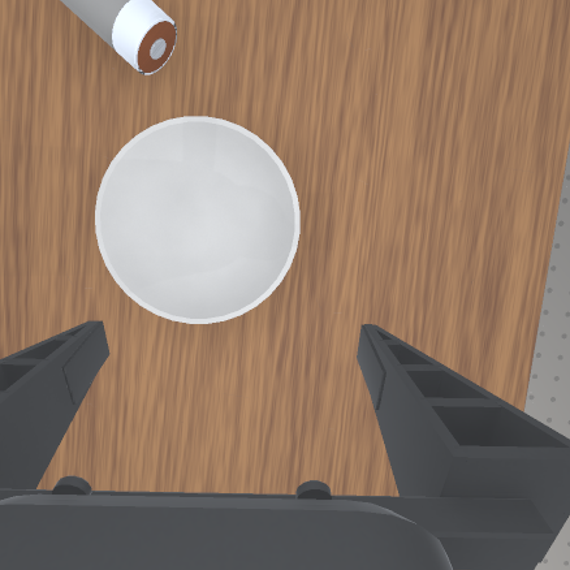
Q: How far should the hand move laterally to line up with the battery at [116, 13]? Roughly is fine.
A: left by 7 centimetres
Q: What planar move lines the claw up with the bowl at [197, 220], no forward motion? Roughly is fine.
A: left by 3 centimetres and up by 0 centimetres
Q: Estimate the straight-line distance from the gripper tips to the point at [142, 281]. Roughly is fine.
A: 12 centimetres
